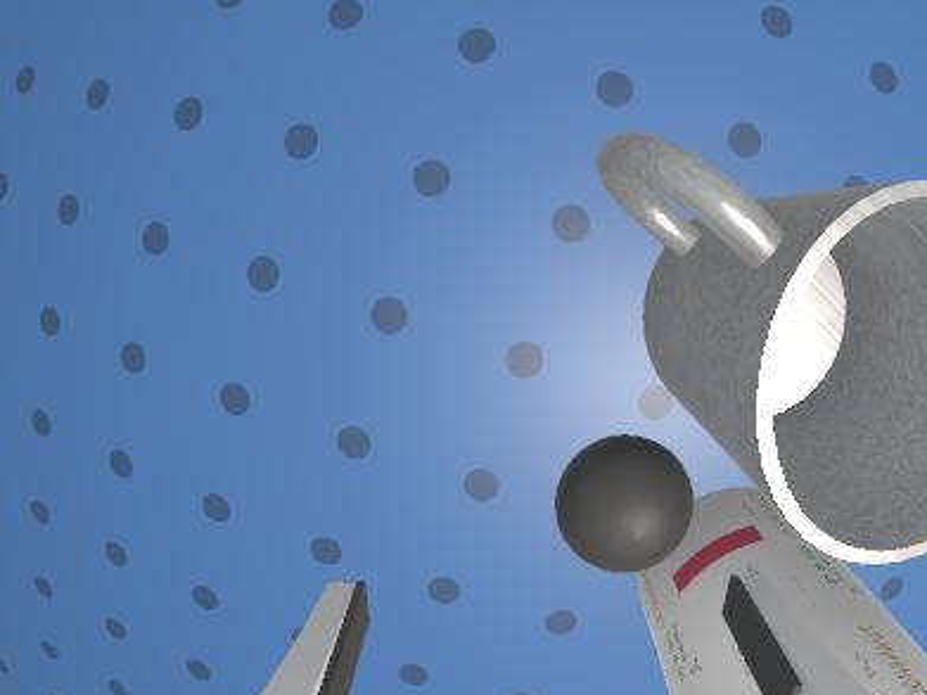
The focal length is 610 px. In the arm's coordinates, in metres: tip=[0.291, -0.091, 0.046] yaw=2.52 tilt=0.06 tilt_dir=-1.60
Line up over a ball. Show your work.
Ball: at (624, 504)
Going straight down, the gripper lands at: (536, 431)
Error right in the picture ≈ 0.024 m
Error up in the picture ≈ -0.008 m
Picture right, in the arm's axes = (cos(yaw), sin(yaw)) = (cos(2.52), sin(2.52)) = (-0.813, 0.582)
Picture up, in the arm's axes = (-sin(yaw), cos(yaw)) = (-0.582, -0.813)
Move = error right × picture right + error up × picture up = 0.024 × (-0.813, 0.582) + (-0.008) × (-0.582, -0.813) = (-0.015, 0.020) m
New position = tip + move = (0.291, -0.091) + (-0.015, 0.020) = (0.276, -0.071) m
Length of the move = √((-0.015)² + 0.020²) = 0.025 m
Lined up already (within 0.02 m)? 0.025 ≥ 0.02, so no
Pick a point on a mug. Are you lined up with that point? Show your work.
Mug: at (864, 352)
Going straight down, the gripper lands at: (536, 431)
Error right in the picture ≈ 0.106 m
Error up in the picture ≈ 0.031 m
Picture right, in the arm's axes = (cos(yaw), sin(yaw)) = (cos(2.52), sin(2.52)) = (-0.813, 0.582)
Picture up, in the arm's axes = (-sin(yaw), cos(yaw)) = (-0.582, -0.813)
Move = error right × picture right + error up × picture up = 0.106 × (-0.813, 0.582) + 0.031 × (-0.582, -0.813) = (-0.104, 0.036) m
New position = tip + move = (0.291, -0.091) + (-0.104, 0.036) = (0.187, -0.055) m
Length of the move = √((-0.104)² + 0.036²) = 0.110 m
Lined up (within 0.02 m)? 0.110 ≥ 0.02, so no
